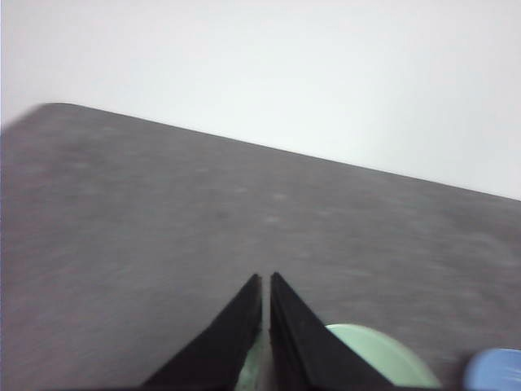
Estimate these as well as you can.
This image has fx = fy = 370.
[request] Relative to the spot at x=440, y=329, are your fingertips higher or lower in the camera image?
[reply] higher
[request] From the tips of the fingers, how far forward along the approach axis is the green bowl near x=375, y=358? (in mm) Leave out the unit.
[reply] 157
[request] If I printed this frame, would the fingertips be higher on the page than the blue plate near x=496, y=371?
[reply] yes
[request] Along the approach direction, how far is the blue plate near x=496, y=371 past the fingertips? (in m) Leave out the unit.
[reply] 0.206
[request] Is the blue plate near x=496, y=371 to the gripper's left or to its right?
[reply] right
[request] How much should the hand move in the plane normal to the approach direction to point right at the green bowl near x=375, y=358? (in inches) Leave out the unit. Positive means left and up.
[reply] (-3.8, -7.2)
